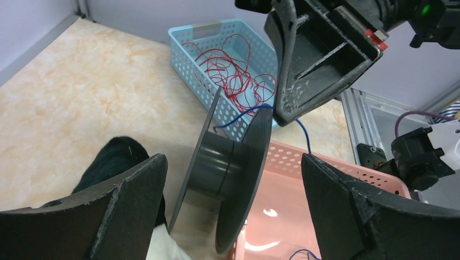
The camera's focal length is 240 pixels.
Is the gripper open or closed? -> It is open.
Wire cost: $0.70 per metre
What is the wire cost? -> $0.70 per metre
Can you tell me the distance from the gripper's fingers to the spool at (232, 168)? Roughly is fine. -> 5 in
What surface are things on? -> Things are on a light tabletop with a wood-grain look.
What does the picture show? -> Black gripper fingers are around a black spool by a pink bin, with another black robot gripper above and a light blue basket of red wire behind.
